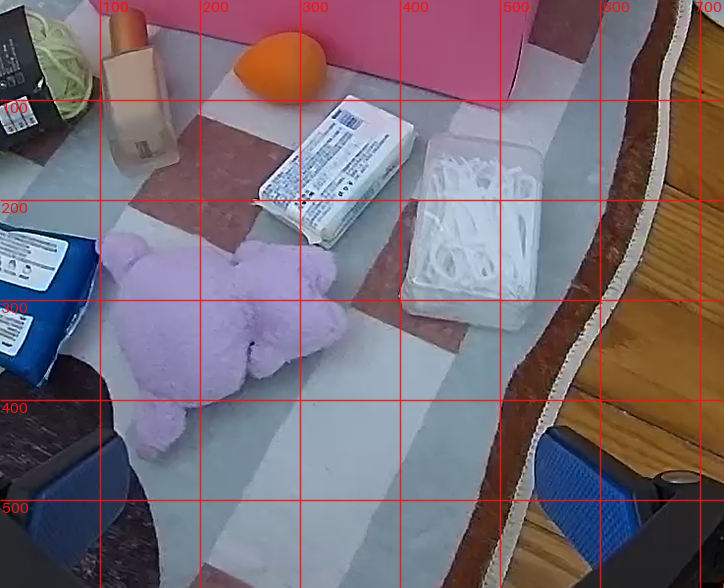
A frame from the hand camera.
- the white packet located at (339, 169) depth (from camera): 14.1 in
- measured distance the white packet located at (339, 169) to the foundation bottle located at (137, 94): 4.5 in
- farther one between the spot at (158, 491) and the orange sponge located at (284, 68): the orange sponge located at (284, 68)
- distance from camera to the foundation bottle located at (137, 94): 14.3 in
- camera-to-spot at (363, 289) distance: 13.9 in
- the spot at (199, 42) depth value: 17.2 in
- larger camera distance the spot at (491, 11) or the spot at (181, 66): the spot at (181, 66)
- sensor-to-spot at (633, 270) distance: 14.1 in
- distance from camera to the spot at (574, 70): 16.8 in
